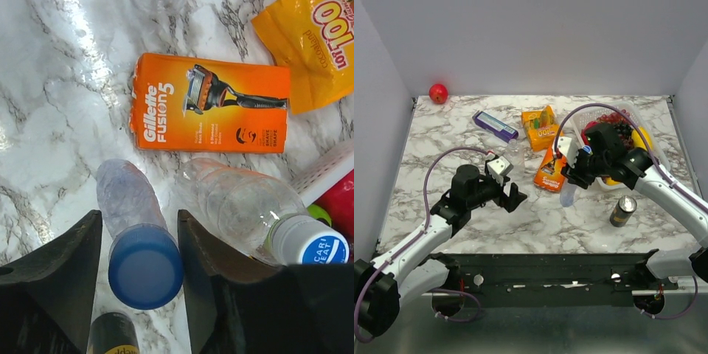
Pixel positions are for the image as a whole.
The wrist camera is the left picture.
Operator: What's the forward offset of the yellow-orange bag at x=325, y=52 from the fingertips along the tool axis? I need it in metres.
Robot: Approximately 0.206 m
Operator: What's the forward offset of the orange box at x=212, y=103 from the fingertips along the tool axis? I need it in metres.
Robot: Approximately 0.189 m
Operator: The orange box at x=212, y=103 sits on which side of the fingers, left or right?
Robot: Right
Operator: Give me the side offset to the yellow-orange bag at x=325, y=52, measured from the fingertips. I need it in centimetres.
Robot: Right by 18.7 cm
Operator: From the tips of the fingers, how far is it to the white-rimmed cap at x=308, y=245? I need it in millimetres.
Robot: Approximately 86 mm
